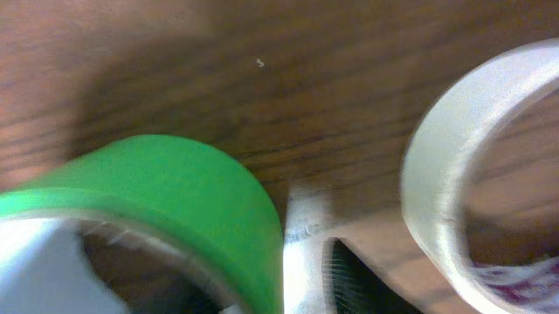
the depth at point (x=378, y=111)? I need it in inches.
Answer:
Maybe 3.8 in.
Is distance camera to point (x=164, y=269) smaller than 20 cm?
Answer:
yes
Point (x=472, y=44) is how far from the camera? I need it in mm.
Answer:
About 91 mm from the camera.
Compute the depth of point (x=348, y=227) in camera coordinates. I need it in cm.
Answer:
Its depth is about 11.0 cm.
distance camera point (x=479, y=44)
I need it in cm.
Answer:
Approximately 9.1 cm.
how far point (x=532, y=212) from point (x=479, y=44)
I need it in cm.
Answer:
My estimate is 6.8 cm.
